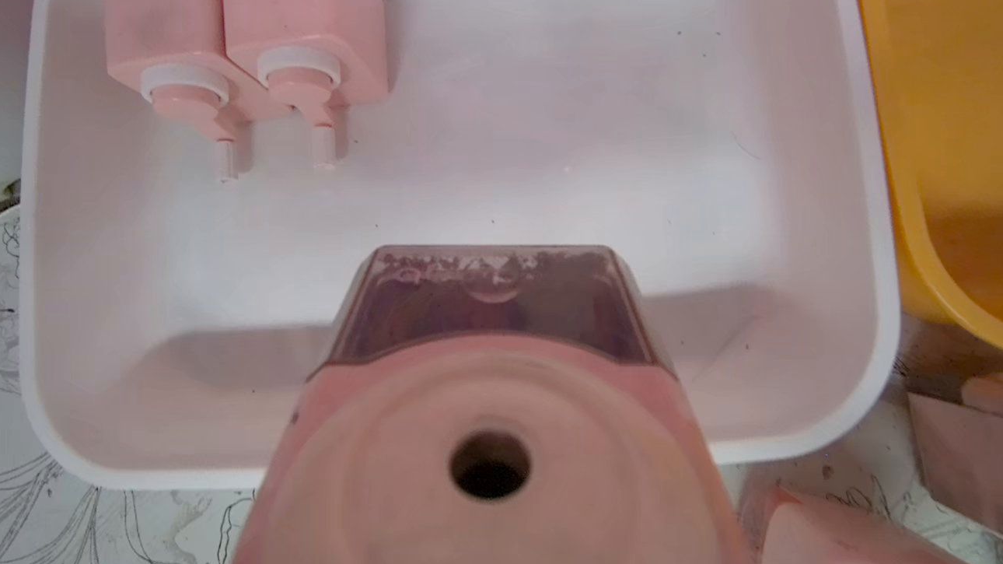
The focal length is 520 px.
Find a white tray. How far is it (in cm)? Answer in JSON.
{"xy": [854, 186], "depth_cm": 18.6}
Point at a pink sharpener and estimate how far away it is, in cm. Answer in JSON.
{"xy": [489, 509], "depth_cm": 5.7}
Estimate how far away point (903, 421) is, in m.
0.244
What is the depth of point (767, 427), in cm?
19.3
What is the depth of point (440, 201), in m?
0.274
